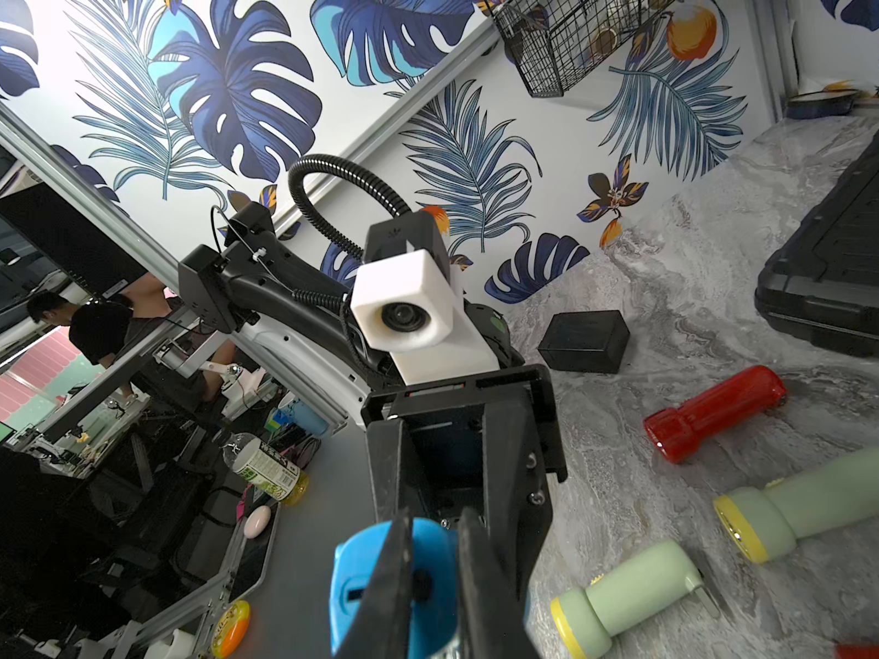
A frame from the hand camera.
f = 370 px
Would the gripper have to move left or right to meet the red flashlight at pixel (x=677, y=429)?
right
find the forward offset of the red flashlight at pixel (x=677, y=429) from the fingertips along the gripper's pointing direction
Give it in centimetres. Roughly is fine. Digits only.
22
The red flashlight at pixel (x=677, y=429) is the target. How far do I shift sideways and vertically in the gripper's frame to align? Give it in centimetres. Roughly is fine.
right by 23, then down by 16
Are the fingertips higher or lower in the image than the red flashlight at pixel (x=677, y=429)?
lower
